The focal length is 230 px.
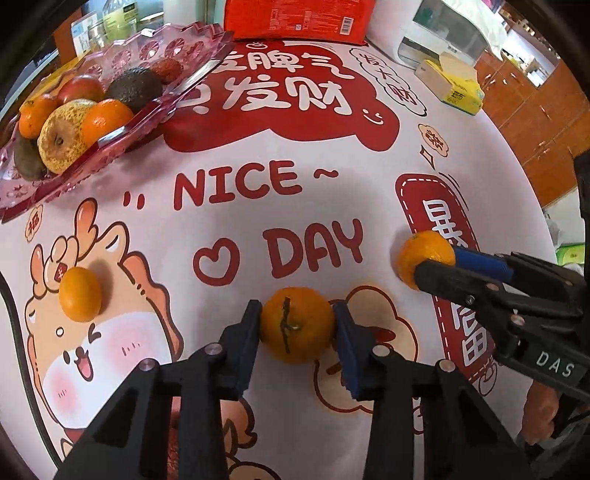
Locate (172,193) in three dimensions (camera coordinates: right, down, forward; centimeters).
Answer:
(-8.5, -4.0, 14.1)

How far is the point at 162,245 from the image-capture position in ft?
0.422

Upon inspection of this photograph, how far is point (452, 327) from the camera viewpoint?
0.479 ft

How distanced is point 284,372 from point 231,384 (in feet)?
0.204

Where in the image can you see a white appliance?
(442,37)

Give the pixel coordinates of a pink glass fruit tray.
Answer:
(177, 92)

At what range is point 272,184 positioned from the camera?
6.16 inches

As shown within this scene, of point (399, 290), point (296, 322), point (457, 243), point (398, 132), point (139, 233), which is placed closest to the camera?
point (296, 322)

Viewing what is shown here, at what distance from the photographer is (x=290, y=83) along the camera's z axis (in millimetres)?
207

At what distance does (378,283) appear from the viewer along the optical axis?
0.147 meters

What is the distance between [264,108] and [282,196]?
10.3cm

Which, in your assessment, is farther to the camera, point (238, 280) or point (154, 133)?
point (154, 133)

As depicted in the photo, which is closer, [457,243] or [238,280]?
[238,280]

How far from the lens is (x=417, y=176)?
0.190m

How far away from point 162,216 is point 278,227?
0.080 m

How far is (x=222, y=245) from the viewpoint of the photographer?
13.6 centimetres

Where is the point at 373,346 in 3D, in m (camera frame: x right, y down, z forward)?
(0.032, 0.038, 0.080)

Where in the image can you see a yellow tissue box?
(453,83)

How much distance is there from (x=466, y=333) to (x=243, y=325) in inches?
7.32

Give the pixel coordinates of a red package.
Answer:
(298,18)

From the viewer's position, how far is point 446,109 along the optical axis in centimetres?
27.8
